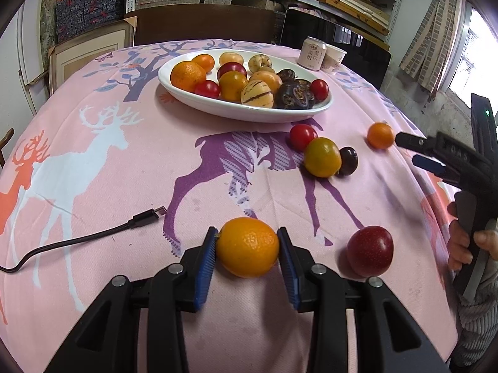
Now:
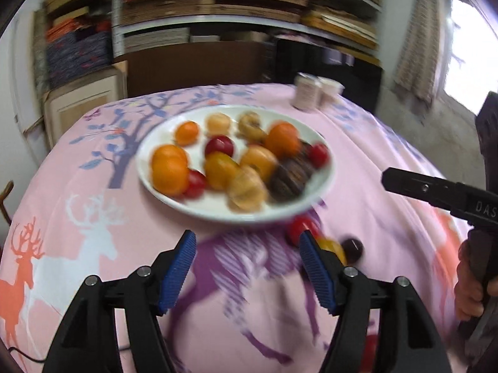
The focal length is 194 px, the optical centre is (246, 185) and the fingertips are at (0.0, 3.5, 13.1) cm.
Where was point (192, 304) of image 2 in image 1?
[198, 184]
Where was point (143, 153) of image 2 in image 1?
[163, 70]
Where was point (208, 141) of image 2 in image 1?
[223, 66]
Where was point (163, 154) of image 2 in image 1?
[184, 65]
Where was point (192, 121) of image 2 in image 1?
[209, 55]
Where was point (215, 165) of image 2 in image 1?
[229, 77]
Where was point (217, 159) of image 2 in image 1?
[231, 74]
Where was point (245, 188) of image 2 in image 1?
[255, 92]
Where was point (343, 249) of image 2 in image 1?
[340, 155]
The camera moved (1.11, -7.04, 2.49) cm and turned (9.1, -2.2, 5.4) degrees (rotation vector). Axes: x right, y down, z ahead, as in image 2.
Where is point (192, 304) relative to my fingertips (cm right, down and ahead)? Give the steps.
Same point in image 1: (198, 184)
Lens distortion: too large to triangulate
Depth: about 13.1 cm
Right of the camera: about -4.4 cm
Down from the camera: about 9.6 cm
Offset = (right, down, depth) - fingertips = (-4.4, 9.6, 13.1) - (0.0, 3.5, 13.1) = (-4.4, 6.1, 0.0) cm
Between the fingers? no
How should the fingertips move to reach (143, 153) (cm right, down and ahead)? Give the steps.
Same point in image 1: (163, 70)
Lens distortion: too large to triangulate
Depth: about 21.7 cm
Right of the camera: about -13.0 cm
Down from the camera: about -4.1 cm
Offset = (right, down, depth) - fingertips = (-13.0, -4.1, 21.7) - (0.0, 3.5, 13.1) = (-13.0, -7.6, 8.6) cm
Between the fingers? no
